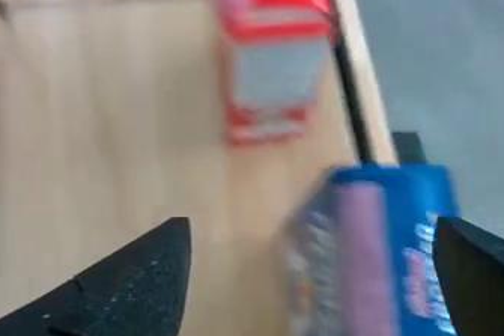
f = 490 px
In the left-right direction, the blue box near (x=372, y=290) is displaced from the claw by 16 mm to the right.
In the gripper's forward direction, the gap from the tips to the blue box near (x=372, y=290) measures 24 mm.
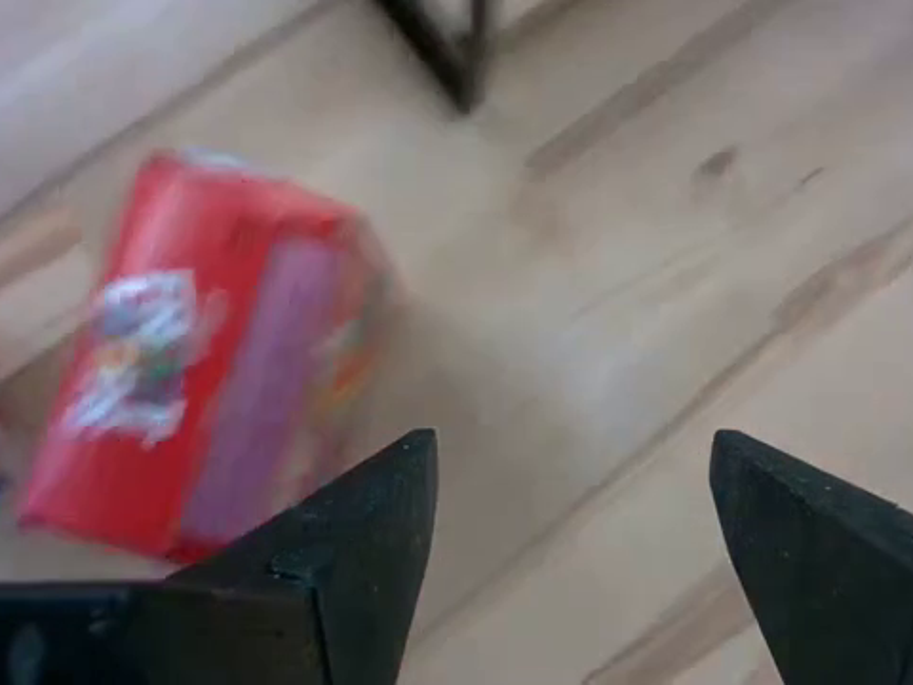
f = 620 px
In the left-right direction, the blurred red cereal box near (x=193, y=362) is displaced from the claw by 67 mm to the left.
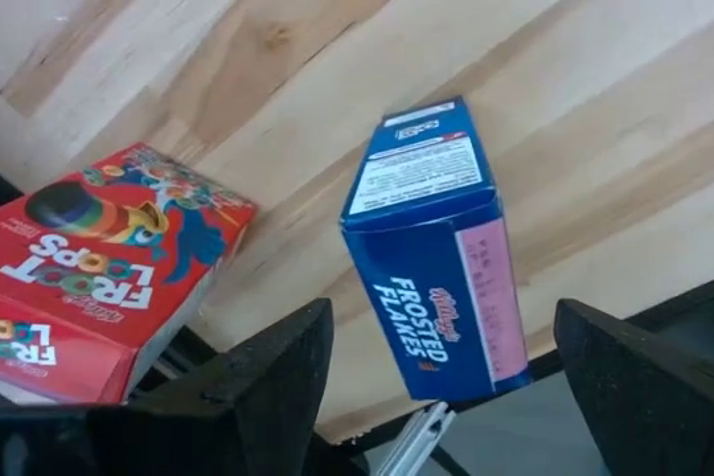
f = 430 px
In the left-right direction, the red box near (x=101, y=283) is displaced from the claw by 120 mm to the left.
